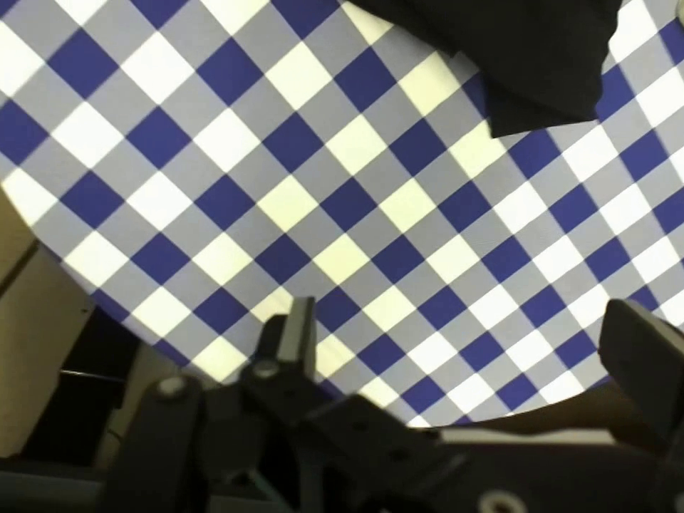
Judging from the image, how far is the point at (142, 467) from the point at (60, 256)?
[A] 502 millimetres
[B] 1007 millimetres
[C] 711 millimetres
A
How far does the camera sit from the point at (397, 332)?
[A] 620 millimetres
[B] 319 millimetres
A
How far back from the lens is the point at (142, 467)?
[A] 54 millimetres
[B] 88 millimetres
B
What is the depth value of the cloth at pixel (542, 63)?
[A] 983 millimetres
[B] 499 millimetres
B
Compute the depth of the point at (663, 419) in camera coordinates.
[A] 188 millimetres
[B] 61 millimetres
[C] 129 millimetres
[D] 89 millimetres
C
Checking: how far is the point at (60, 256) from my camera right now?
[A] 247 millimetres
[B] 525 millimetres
B
